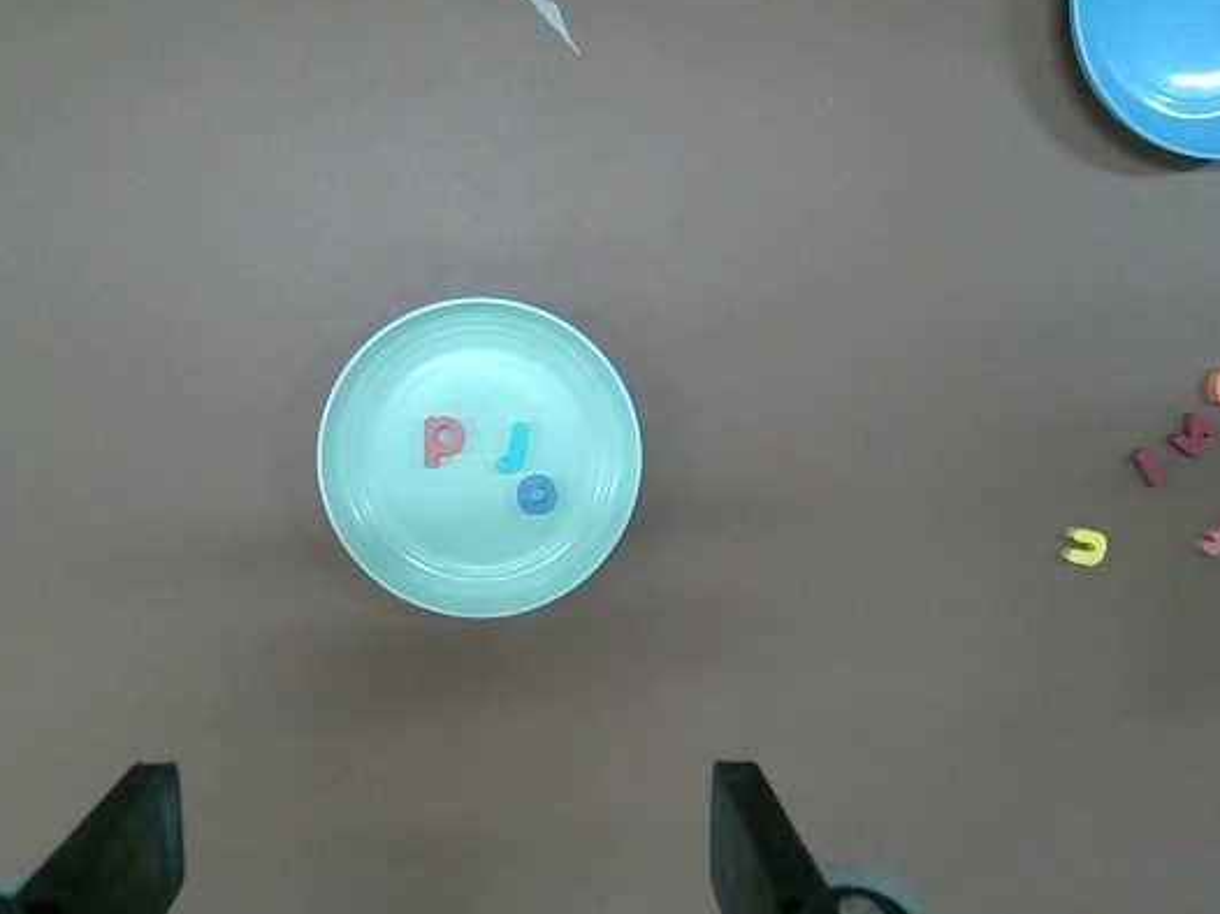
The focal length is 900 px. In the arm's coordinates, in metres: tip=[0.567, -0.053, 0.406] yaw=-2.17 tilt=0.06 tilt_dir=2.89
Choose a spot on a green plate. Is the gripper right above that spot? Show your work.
Green plate: at (481, 444)
Where the gripper would land: (475, 446)
Offset right in the picture ≈ 0.004 m
Offset up in the picture ≈ 0.001 m
Picture right, in the arm's axes = (cos(yaw), sin(yaw)) = (cos(-2.17), sin(-2.17)) = (-0.564, -0.826)
Picture up, in the arm's axes = (-sin(yaw), cos(yaw)) = (0.826, -0.564)
Move = offset right × picture right + offset up × picture up = 0.004 × (-0.564, -0.826) + 0.001 × (0.826, -0.564) = (-0.001, -0.004) m
New position = tip + move = (0.567, -0.053) + (-0.001, -0.004) = (0.566, -0.057) m
Distance to move = √((-0.001)² + (-0.004)²) = 0.004 m
Lined up (within 0.02 m)? 0.004 < 0.02, so yes
